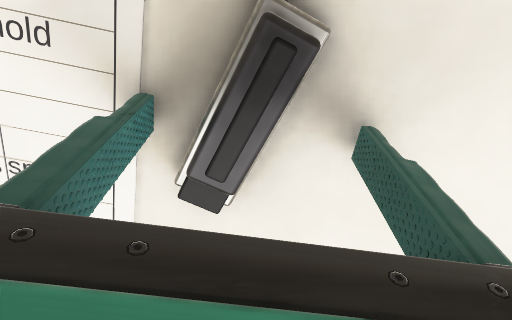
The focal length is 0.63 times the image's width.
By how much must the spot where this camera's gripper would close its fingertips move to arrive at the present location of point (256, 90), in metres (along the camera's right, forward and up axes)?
(0.000, -0.036, 0.016)

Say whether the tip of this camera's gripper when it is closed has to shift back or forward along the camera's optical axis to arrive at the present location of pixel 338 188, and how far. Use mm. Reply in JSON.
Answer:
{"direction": "forward", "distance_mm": 32}

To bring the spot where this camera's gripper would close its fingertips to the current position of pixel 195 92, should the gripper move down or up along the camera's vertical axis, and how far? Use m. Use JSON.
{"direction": "up", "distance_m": 0.022}

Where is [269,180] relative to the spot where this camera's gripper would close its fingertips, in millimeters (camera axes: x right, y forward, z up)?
(9, 29, -35)

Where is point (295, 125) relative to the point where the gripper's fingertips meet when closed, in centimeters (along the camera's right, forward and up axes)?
(2.5, 0.9, 0.3)

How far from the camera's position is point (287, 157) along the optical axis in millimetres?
228

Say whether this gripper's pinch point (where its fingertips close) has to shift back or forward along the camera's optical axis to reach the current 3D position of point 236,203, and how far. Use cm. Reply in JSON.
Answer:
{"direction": "forward", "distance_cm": 3.8}

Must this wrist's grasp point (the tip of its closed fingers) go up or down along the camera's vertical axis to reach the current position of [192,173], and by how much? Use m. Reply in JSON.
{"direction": "down", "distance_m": 0.028}

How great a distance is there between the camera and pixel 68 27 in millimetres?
188

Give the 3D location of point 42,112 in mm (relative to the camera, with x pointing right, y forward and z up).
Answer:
(-138, 212, 31)

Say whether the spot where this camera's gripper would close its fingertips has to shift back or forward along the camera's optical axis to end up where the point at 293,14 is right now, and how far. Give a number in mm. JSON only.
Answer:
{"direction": "back", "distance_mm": 38}

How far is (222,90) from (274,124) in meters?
0.036

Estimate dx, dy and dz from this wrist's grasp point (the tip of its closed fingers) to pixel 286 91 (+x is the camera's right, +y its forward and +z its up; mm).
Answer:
(16, -34, 16)

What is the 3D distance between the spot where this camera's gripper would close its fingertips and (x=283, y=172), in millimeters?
43

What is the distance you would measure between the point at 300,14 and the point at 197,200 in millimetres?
126

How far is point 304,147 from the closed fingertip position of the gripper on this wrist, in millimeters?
38

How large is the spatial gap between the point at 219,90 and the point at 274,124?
0.123 feet

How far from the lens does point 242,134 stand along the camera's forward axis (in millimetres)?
183

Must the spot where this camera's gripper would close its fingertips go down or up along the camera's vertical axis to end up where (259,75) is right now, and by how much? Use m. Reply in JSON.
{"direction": "up", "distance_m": 0.023}

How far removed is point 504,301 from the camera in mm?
73
